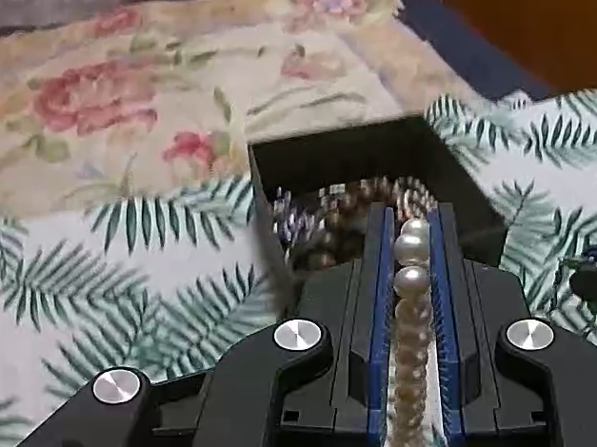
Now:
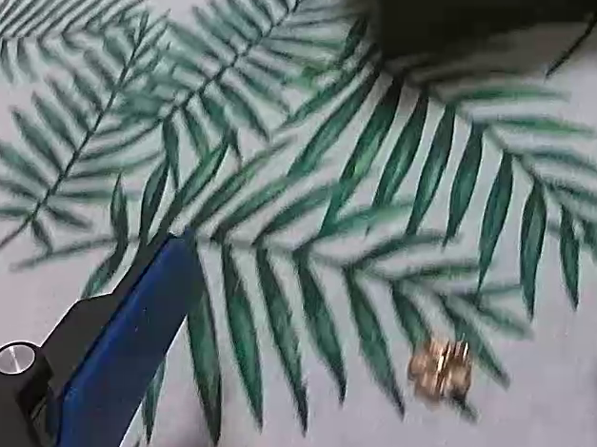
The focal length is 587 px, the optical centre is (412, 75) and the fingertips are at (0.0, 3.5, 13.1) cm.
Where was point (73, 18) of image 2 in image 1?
[93, 286]
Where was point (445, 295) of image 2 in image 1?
out of view
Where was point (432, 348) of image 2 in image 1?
out of view
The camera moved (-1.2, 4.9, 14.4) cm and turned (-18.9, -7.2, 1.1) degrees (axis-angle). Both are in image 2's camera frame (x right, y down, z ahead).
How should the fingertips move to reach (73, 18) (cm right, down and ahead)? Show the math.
Match in image 1: (93, 286)
Lens distortion: too large to triangulate
Depth: about 22.4 cm
Right of the camera: about -14.7 cm
Down from the camera: about -2.5 cm
From the fingertips = (right, down, depth) - fingertips = (-14.7, -2.5, 22.4) - (0.0, 3.5, 13.1) = (-14.7, -6.0, 9.3) cm
Between the fingers? no
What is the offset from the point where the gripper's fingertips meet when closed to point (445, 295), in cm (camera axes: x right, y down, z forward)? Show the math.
Match in image 1: out of view, so can't triangulate
Depth: about 14.4 cm
Right of the camera: about 0.8 cm
Down from the camera: about 5.7 cm
From the fingertips = (right, down, depth) - fingertips = (0.8, 5.7, 14.4) - (0.0, 3.5, 13.1) = (0.8, 2.2, 1.3) cm
Between the fingers? no
